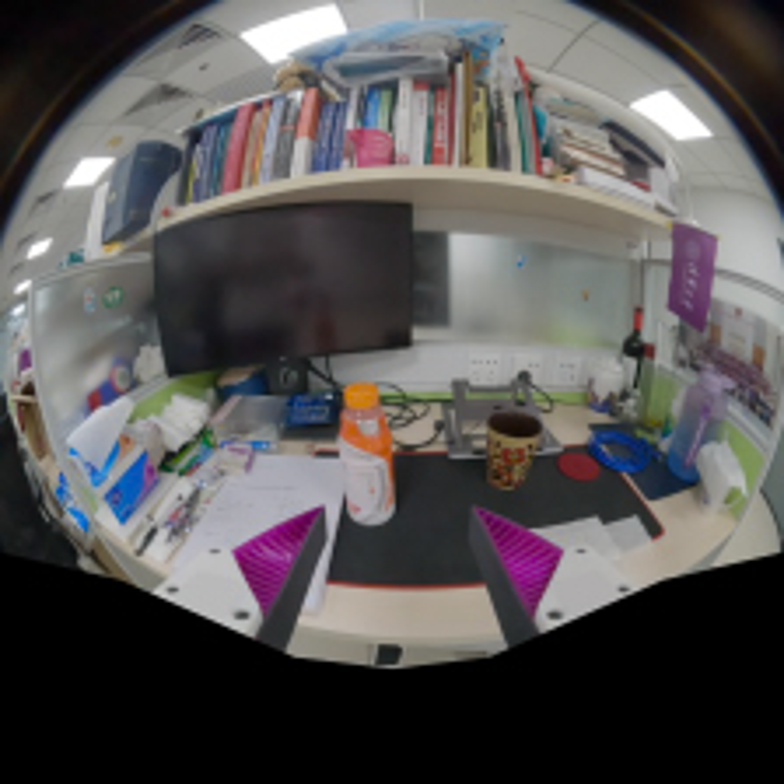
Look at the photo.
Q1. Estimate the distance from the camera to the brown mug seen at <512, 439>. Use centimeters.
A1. 39.7

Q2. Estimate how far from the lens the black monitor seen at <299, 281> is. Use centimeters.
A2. 55.2

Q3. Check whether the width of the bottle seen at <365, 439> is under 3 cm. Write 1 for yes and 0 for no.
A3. 0

